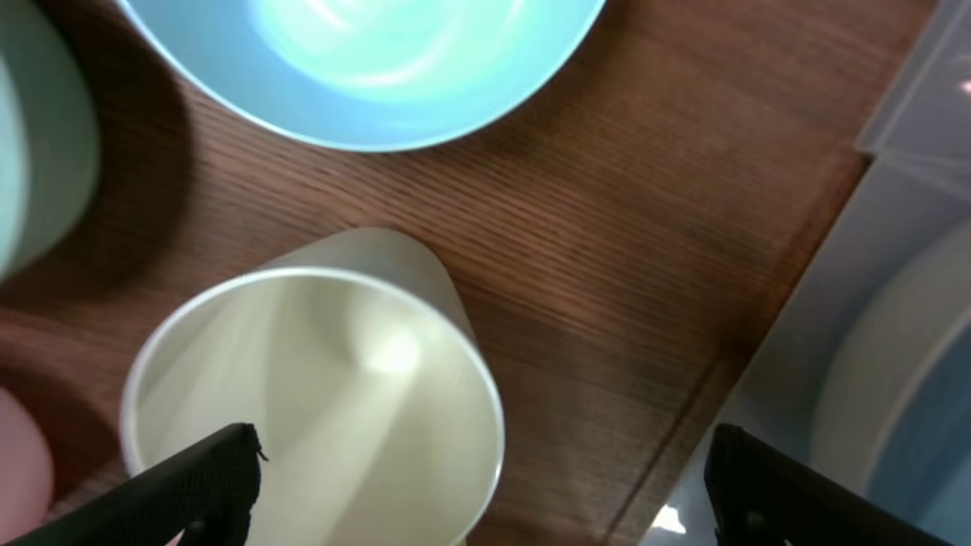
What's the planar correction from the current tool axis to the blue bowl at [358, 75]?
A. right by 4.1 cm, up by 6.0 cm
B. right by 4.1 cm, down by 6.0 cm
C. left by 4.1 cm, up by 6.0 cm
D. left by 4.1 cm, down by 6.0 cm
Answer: C.
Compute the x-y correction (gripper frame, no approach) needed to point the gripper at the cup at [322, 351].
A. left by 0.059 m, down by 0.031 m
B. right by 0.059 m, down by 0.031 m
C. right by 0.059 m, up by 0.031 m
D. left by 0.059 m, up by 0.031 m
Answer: A.
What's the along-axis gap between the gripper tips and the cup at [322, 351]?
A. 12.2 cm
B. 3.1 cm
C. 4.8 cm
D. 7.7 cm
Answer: D.
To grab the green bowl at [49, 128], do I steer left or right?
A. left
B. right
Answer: A.
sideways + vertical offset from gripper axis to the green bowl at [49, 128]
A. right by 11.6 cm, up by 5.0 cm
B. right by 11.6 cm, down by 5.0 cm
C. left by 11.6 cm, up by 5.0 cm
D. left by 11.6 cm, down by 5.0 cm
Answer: C.
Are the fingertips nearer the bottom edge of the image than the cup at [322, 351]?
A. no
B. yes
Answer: B.
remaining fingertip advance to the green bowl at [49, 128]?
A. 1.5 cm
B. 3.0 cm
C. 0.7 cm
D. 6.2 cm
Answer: D.
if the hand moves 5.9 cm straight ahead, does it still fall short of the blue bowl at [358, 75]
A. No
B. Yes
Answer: B.
